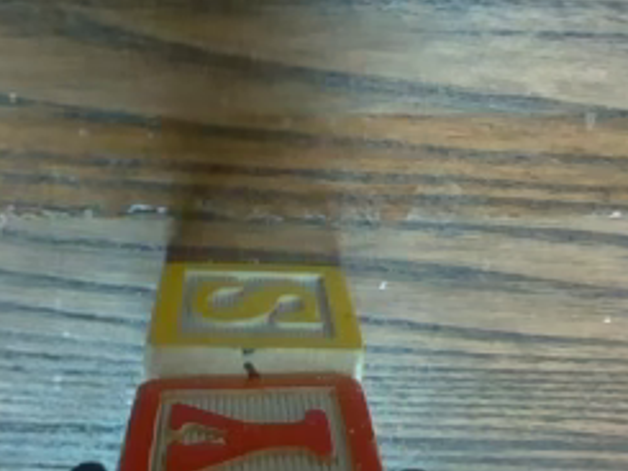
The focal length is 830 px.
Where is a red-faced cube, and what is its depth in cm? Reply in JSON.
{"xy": [247, 444], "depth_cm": 9.1}
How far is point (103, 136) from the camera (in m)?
0.134
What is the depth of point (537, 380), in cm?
15.1
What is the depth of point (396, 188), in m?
0.138
